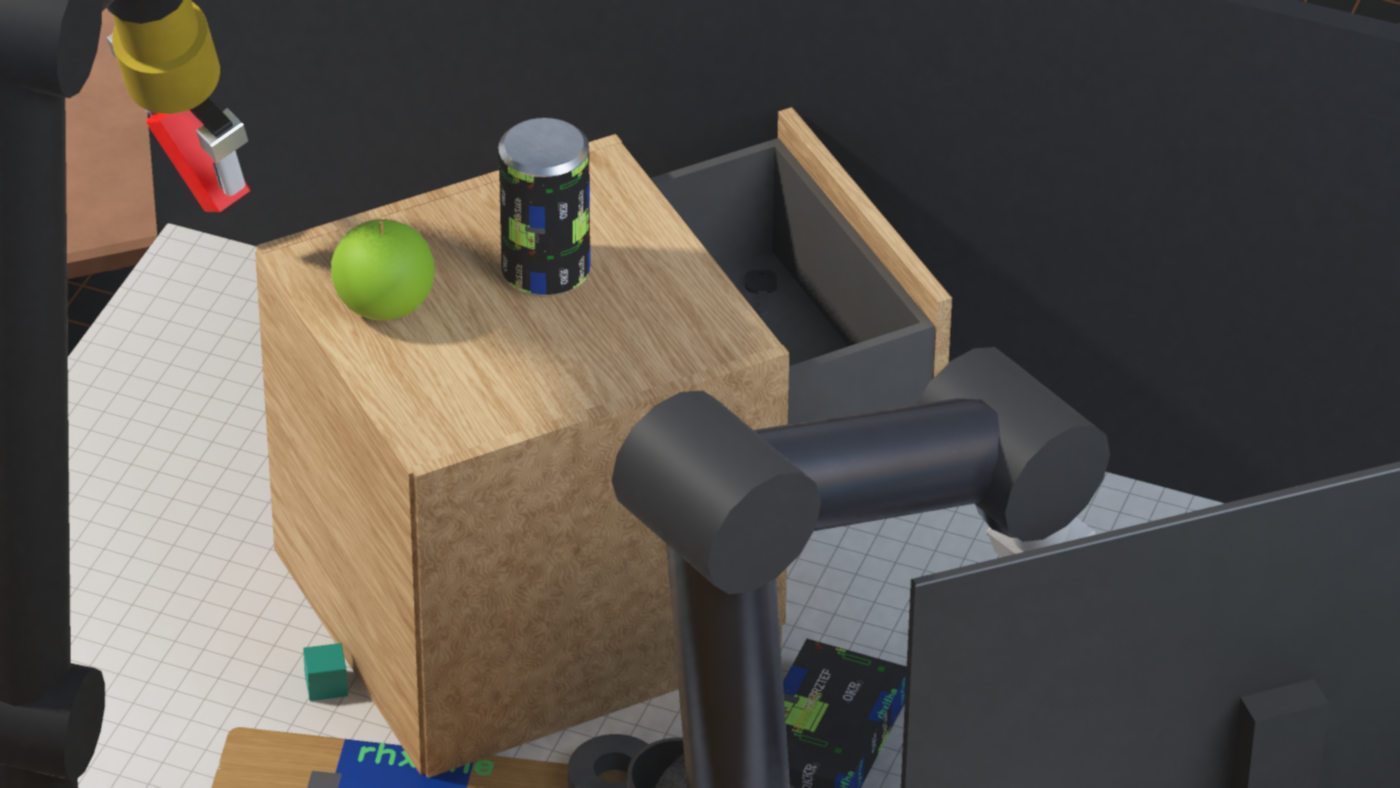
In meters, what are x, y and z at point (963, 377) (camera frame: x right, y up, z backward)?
(0.178, 0.011, -3.460)

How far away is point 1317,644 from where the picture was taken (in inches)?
137.91

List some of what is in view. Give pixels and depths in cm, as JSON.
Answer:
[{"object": "can", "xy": [544, 206], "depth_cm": 371.7}]

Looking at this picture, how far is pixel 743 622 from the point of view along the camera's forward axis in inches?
132.57

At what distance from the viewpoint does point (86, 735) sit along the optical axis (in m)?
3.66

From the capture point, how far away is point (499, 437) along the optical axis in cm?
366.3

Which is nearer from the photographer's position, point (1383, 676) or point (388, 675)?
point (1383, 676)

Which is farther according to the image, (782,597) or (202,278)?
(202,278)

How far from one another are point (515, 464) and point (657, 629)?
24.3cm

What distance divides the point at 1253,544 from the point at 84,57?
2.758 feet

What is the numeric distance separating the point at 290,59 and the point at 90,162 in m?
0.58

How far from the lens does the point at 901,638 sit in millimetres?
3950

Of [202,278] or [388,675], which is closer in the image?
[388,675]

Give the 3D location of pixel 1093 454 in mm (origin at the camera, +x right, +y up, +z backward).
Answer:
(266, -41, -3455)

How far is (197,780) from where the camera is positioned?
383.0cm

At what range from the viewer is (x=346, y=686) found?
3.89 metres

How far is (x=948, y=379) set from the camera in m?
3.46

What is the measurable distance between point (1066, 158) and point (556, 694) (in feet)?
1.85
